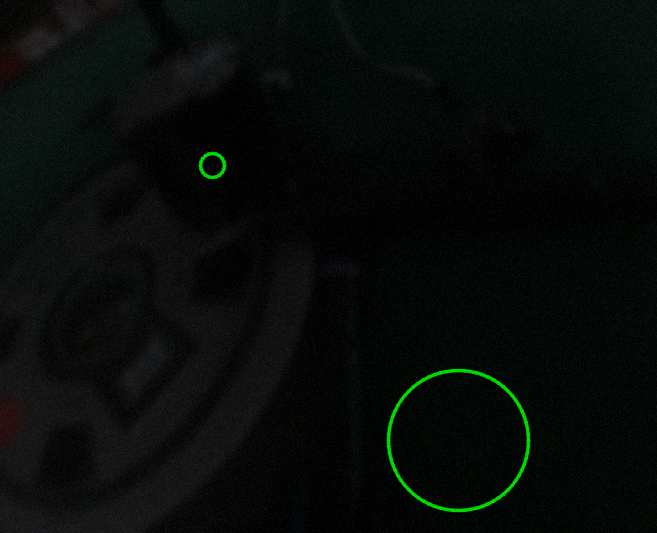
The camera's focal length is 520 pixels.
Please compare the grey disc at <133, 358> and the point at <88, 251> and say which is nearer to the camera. grey disc at <133, 358>
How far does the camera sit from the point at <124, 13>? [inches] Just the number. 19
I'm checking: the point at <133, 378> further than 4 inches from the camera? yes
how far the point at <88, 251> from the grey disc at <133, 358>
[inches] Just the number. 3
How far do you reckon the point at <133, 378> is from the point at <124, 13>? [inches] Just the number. 18
